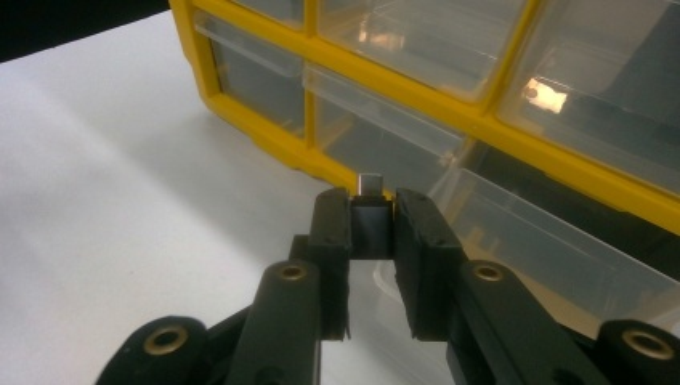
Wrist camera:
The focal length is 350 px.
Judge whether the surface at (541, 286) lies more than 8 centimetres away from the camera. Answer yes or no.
yes
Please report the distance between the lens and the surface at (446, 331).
7.5 centimetres
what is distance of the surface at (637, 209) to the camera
15.3 centimetres
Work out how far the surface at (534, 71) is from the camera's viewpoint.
15.8 centimetres
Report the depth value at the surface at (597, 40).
13.8 centimetres
